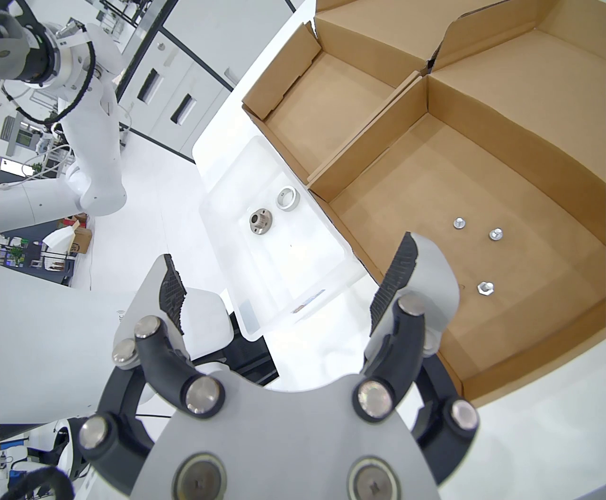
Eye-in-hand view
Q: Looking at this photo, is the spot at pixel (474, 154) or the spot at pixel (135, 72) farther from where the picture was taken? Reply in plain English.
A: The spot at pixel (135, 72) sits farther back.
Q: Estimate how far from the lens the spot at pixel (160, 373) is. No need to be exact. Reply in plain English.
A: 6cm.
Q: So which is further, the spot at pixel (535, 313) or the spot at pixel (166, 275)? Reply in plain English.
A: Probably the spot at pixel (535, 313).
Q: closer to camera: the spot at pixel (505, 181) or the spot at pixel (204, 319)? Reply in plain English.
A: It's the spot at pixel (505, 181).
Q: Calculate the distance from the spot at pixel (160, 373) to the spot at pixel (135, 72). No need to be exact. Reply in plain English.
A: Around 104cm.
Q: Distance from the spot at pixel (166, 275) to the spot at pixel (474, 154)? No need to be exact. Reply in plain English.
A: That's roughly 37cm.
